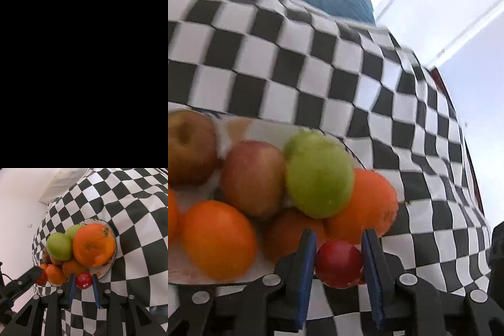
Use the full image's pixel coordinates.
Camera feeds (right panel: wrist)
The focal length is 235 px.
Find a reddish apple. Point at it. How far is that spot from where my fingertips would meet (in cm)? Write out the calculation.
Where the fingertips would meet: at (336, 233), depth ≈ 13.1 cm
Reddish apple: at (253, 177), depth ≈ 16.7 cm
Ahead = object depth - fingertip depth = 16.7 - 13.1 = 3.6 cm
Right of the fingertips ≈ -6.1 cm
Down from the fingertips ≈ -3.1 cm
Distance = sqrt(ahead^2 + right^2 + down^2) = sqrt(3.6^2 + (-6.1)^2 + (-3.1)^2) = 7.7 cm
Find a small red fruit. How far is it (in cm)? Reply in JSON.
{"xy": [338, 264], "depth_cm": 11.0}
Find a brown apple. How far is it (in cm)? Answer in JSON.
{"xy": [182, 147], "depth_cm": 14.4}
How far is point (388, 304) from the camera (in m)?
0.069
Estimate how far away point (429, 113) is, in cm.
37.8
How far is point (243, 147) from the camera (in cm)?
17.5
